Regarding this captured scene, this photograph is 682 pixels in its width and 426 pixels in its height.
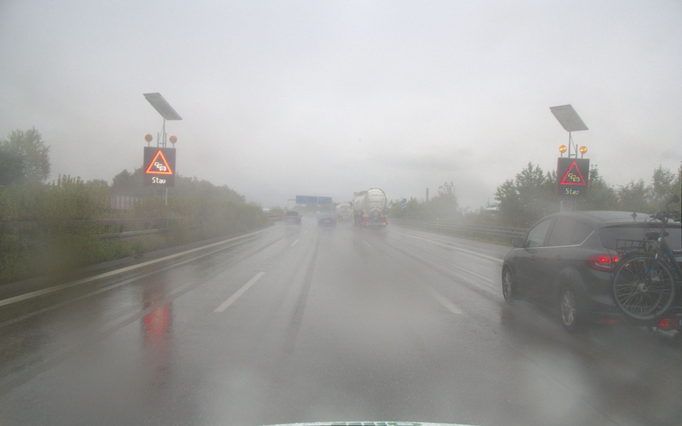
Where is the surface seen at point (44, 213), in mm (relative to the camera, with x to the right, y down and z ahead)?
(-7082, 87, 13429)

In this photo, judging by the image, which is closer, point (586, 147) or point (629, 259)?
point (629, 259)

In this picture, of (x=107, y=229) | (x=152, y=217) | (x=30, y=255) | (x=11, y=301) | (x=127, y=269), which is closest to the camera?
(x=11, y=301)

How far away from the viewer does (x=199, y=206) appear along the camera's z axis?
1250 inches

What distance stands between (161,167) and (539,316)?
21.6m

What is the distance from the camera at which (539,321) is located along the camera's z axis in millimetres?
7921

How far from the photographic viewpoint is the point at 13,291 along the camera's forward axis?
37.3 feet

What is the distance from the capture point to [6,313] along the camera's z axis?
11.2 meters

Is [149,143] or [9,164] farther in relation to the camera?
[9,164]

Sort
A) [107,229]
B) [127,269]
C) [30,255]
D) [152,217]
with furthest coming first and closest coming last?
[152,217] > [107,229] > [127,269] > [30,255]

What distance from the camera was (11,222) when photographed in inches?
473

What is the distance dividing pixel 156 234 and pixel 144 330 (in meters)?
6.71

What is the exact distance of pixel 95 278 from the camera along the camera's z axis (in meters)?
13.1

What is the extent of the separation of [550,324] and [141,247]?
49.6 feet

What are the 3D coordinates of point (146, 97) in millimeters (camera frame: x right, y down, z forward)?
(-9295, -4975, 26700)

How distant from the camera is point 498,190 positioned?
151 ft

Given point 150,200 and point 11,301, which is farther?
point 150,200

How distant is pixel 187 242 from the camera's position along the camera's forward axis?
2558 centimetres

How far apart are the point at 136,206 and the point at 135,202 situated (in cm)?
19

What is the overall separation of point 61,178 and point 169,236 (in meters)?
4.90

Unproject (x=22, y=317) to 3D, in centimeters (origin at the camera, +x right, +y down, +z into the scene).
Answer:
(-644, 204, 1140)

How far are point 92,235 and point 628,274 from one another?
13.1 m

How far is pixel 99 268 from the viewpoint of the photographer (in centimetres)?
1539
